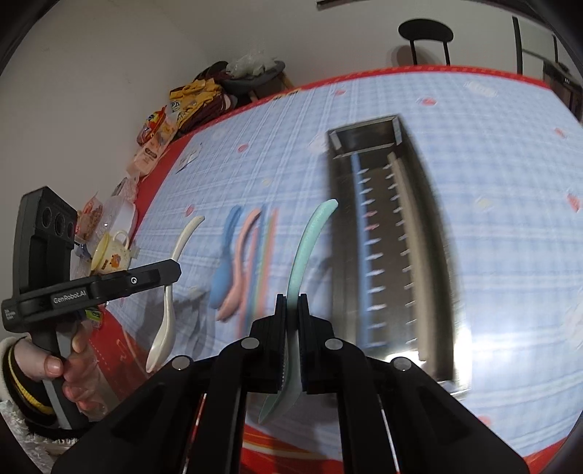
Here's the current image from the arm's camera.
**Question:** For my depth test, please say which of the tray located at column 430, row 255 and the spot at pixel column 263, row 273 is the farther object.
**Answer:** The spot at pixel column 263, row 273.

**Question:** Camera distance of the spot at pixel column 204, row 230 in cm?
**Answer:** 34.4 centimetres.

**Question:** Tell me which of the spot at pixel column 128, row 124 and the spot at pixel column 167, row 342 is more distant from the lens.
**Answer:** The spot at pixel column 128, row 124.

